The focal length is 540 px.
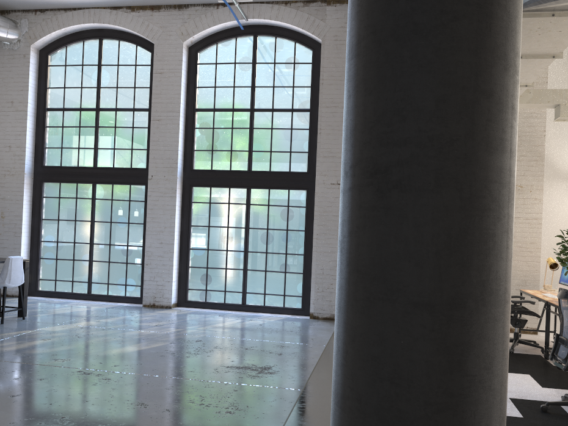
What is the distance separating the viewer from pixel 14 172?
10262mm

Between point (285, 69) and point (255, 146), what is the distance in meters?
1.47

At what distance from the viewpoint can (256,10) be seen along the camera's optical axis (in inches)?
373

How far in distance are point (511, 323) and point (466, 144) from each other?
647 centimetres

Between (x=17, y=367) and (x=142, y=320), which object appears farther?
(x=142, y=320)

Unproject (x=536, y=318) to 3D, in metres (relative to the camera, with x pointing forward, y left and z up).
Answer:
(8.45, -3.97, -1.66)

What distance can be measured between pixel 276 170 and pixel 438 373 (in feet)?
27.3

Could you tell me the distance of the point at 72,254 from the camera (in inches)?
407

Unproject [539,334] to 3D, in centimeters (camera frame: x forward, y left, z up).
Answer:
(843, -402, -191)

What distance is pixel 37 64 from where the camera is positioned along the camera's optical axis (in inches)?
413

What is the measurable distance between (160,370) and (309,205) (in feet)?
15.2

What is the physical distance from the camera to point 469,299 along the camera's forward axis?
1443 mm

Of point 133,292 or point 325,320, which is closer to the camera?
point 325,320

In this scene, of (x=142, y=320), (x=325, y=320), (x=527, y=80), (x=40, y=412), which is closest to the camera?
(x=40, y=412)

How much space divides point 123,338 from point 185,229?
3.20 m

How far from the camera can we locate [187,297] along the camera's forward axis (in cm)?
984

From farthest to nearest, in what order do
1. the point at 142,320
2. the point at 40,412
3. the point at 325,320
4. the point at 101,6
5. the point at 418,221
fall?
the point at 101,6 → the point at 325,320 → the point at 142,320 → the point at 40,412 → the point at 418,221

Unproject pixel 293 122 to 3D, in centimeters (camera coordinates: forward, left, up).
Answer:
(962, -17, 160)

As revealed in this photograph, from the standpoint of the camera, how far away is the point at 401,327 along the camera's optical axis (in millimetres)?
1454

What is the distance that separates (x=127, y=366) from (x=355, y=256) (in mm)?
4674

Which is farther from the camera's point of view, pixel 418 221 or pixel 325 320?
pixel 325 320

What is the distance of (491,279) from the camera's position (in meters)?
1.47

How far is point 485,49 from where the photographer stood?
1.47 meters
